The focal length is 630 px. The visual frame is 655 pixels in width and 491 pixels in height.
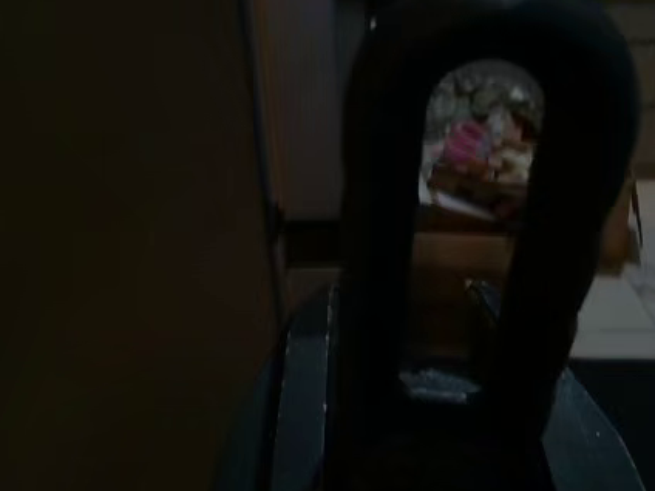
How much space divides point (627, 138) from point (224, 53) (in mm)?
381

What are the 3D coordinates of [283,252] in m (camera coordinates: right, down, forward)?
(-0.033, 0.005, 0.480)

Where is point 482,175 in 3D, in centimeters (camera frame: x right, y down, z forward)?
(38.6, -17.5, 153.9)

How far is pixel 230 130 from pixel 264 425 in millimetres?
380

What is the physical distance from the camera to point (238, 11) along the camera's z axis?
15.49 inches

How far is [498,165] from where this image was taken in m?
1.59

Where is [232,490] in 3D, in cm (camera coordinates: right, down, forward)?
(-1.0, 2.5, 6.7)

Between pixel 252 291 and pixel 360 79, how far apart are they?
446mm

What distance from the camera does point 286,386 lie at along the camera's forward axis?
0.08 meters

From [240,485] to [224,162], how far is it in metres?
0.40

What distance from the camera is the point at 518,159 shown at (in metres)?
1.62

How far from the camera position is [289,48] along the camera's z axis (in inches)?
15.88

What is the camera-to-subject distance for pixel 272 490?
0.219ft

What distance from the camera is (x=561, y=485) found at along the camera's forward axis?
0.226 feet

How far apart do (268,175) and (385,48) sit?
1.300 ft

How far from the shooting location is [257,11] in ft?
1.29

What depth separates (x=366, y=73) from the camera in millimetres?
59
